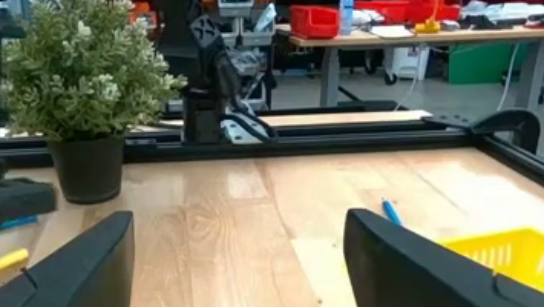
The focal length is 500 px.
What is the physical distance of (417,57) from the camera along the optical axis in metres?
4.853

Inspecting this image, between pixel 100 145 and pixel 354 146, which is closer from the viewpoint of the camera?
pixel 100 145

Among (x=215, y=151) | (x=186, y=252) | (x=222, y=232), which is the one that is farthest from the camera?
(x=215, y=151)

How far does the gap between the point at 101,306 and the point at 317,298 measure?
32.6 cm

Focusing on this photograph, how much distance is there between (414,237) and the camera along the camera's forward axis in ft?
0.307

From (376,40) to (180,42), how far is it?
1902 millimetres

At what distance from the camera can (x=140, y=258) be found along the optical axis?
1.382 feet

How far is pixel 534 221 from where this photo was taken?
0.521 meters

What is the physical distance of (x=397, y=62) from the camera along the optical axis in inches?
192.86

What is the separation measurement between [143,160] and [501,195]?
0.417 metres

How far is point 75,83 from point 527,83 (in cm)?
311.7

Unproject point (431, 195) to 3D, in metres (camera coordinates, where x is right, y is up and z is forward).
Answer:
(0.168, -0.045, 0.567)

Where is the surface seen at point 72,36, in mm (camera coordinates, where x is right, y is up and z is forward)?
(-184, 109, 432)

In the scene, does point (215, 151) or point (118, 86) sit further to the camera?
point (215, 151)

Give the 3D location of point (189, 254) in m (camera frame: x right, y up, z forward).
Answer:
(-0.074, -0.089, 0.432)

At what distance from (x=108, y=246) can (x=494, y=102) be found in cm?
407.9

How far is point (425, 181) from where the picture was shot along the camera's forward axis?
1.976 ft

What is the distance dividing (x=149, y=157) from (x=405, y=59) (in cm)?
455.9

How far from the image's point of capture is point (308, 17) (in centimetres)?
231.7

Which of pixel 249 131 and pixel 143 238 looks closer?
pixel 143 238

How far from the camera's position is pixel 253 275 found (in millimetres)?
408

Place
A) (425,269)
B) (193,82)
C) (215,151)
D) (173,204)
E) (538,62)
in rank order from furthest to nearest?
(538,62) > (215,151) > (193,82) > (173,204) > (425,269)

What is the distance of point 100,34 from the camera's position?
0.446 meters
